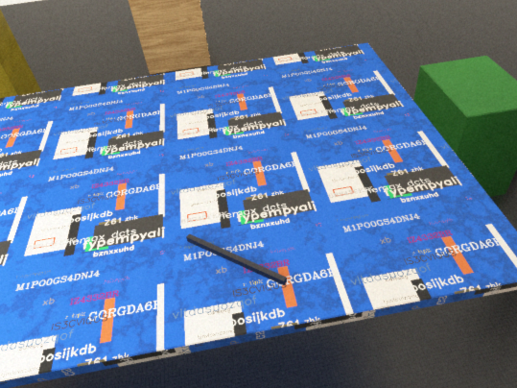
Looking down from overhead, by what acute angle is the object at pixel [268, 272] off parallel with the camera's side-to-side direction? 32°
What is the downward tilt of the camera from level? 43°
